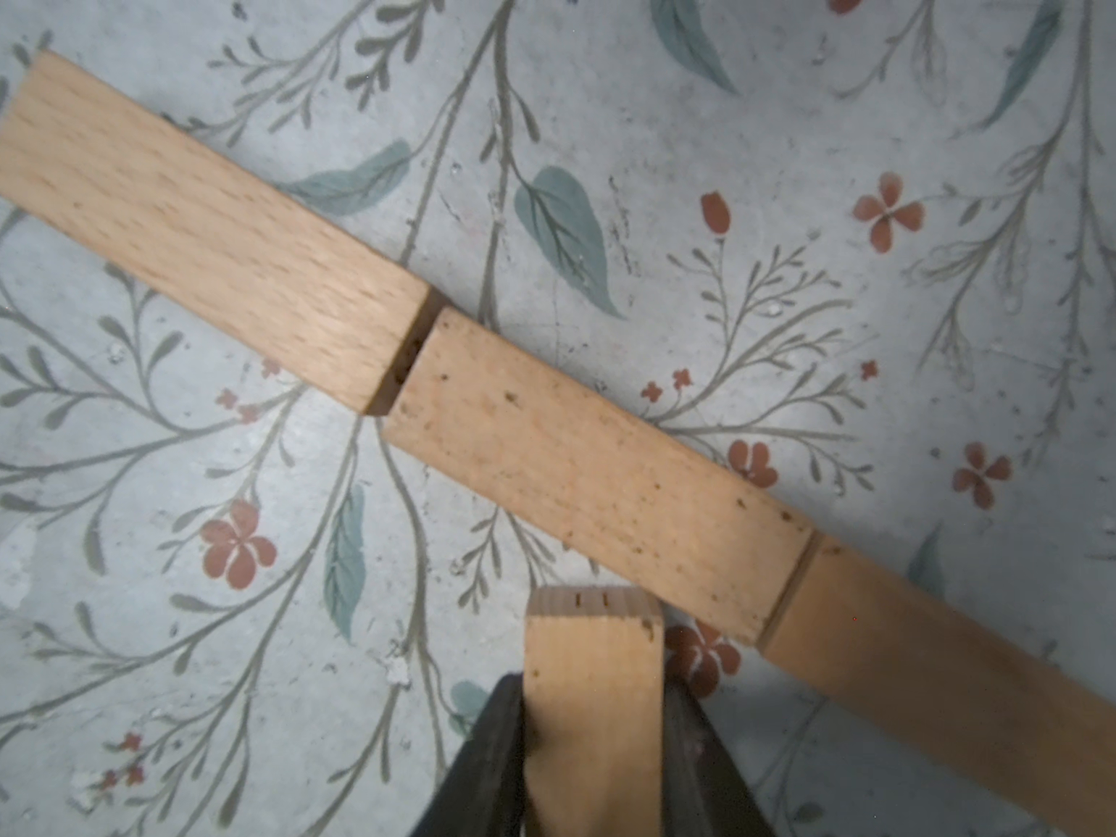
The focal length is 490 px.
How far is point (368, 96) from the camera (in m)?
0.10
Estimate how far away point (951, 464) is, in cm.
10.3
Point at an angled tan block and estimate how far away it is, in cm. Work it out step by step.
Position in the image: (85, 158)
Edge pixels: (172, 297), (248, 173)
Span in pixels = √((248 − 172)² + (297 − 173)²) = 145 px
Real span ≈ 2.4 cm
Depth = focal length × real span ÷ span in pixels = 490 × 2.4 ÷ 145 = 8.1 cm
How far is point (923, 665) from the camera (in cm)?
8.9
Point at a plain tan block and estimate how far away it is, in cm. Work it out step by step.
Position in the image: (491, 414)
Edge pixels: (411, 370), (785, 585)
Span in pixels = √((785 − 411)² + (585 − 370)²) = 431 px
Real span ≈ 7.5 cm
Depth = focal length × real span ÷ span in pixels = 490 × 7.5 ÷ 431 = 8.5 cm
